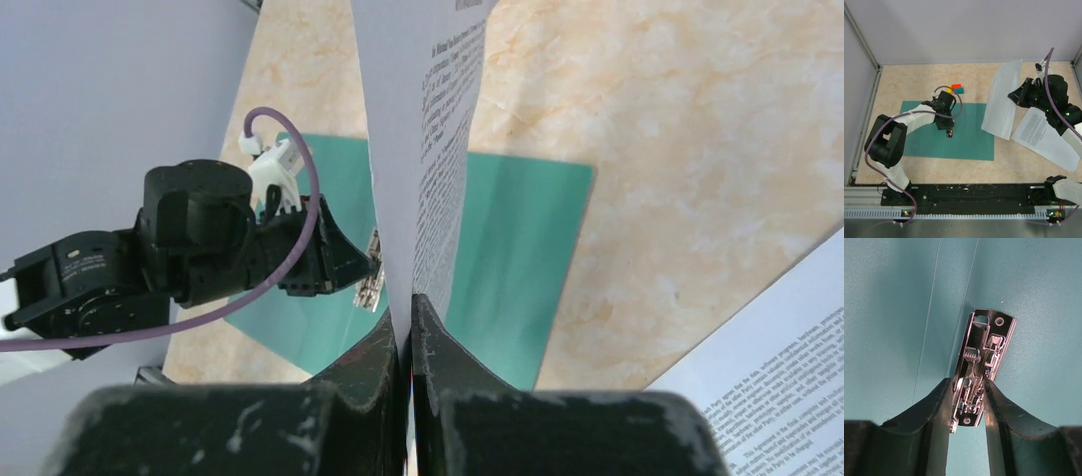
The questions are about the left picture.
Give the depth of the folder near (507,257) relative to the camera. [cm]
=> approx. 42.8 cm
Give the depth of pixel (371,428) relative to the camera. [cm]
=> approx. 4.6 cm
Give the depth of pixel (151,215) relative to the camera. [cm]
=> approx. 30.6 cm
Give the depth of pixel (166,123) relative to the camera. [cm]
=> approx. 75.0 cm
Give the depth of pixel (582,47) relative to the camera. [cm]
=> approx. 42.8 cm
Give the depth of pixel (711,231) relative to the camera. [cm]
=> approx. 33.9 cm
